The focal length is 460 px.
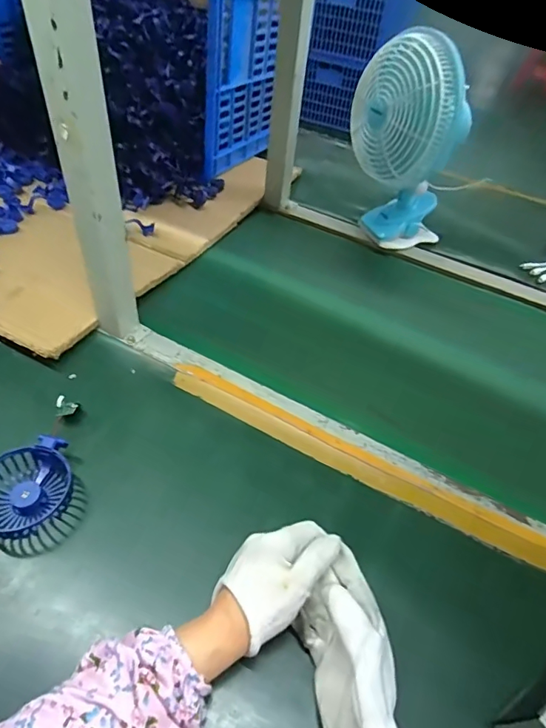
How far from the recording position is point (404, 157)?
66.9cm

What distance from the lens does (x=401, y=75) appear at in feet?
2.06

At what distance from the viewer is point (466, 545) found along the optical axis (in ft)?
1.53

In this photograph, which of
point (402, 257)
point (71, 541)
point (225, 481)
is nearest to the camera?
point (71, 541)

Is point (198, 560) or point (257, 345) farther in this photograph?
point (257, 345)

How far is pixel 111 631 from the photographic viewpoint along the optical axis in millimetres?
401

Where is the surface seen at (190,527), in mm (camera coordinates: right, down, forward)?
(-86, 170, 483)

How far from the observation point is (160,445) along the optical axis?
53.6 centimetres

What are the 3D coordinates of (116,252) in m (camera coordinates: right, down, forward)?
(-0.182, -0.129, 0.539)

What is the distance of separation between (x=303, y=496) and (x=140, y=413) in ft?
0.71

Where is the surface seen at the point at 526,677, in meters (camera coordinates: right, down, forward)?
(0.211, 0.261, 0.387)

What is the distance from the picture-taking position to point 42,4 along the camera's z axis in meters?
0.36

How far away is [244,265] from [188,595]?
520 millimetres

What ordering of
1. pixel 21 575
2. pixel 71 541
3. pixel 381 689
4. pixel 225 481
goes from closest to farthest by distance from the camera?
pixel 381 689, pixel 21 575, pixel 71 541, pixel 225 481

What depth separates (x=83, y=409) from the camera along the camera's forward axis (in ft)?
1.80

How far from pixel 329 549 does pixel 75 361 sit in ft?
1.30

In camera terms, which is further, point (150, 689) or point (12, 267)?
point (12, 267)

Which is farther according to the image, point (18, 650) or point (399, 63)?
point (399, 63)

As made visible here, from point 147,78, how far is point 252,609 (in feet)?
3.08

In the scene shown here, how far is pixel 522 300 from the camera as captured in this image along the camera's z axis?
0.73 meters

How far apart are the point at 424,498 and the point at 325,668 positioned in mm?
198

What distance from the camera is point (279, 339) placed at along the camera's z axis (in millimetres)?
826

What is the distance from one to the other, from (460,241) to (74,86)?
0.67 m
